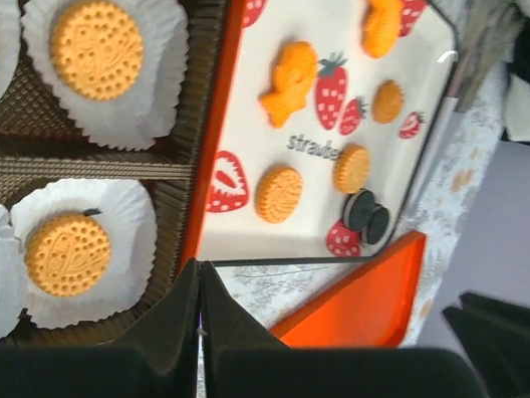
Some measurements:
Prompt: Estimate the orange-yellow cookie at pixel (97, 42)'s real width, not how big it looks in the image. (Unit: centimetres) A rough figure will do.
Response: 5 centimetres or so.

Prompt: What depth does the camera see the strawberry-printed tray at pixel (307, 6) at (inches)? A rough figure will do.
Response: It's about 13 inches away.

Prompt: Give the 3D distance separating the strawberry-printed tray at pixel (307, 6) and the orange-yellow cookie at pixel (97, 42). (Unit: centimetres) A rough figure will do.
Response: It's about 18 centimetres.

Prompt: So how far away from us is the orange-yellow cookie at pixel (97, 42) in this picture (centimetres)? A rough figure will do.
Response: Roughly 21 centimetres from the viewpoint.

